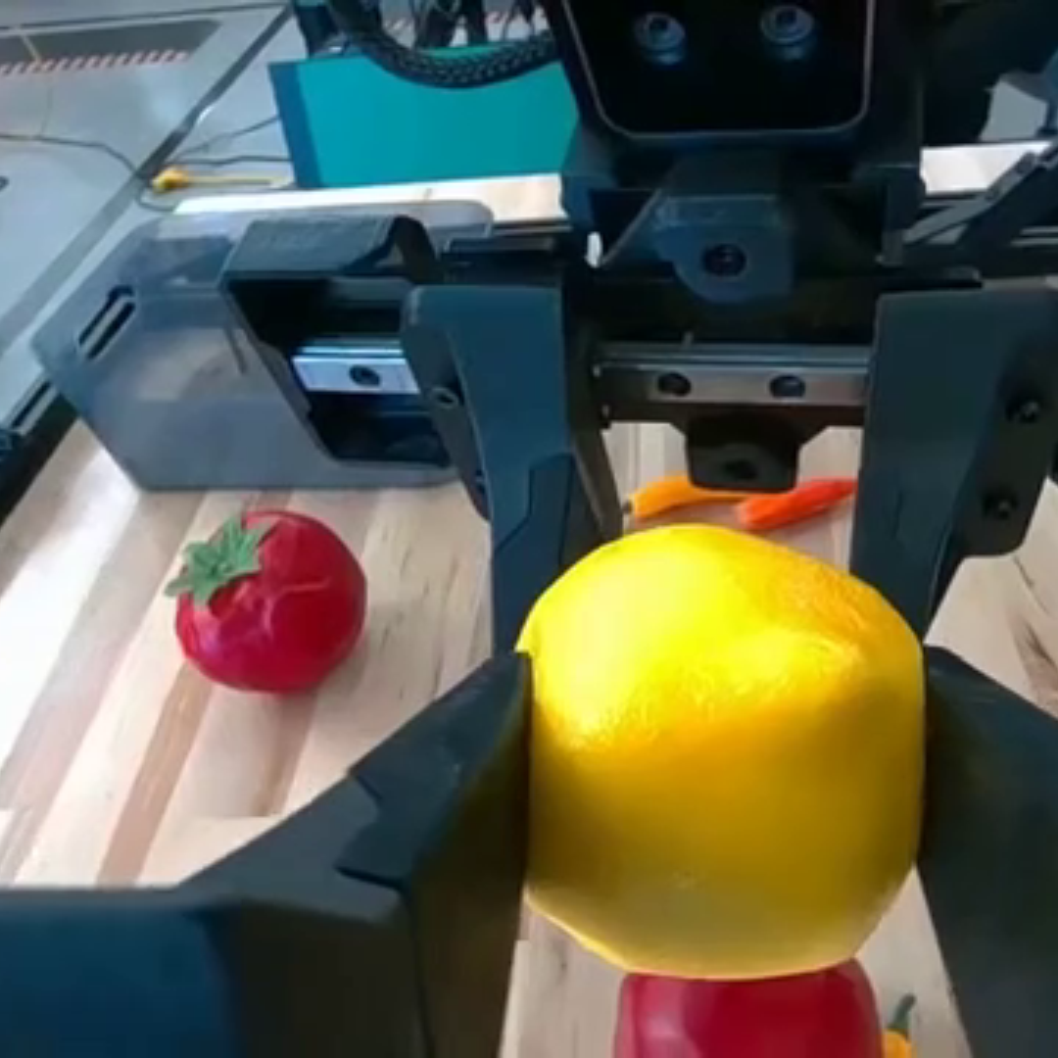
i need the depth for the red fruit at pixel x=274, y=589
Around 33.3cm.
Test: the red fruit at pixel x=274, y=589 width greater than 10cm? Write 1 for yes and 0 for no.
0
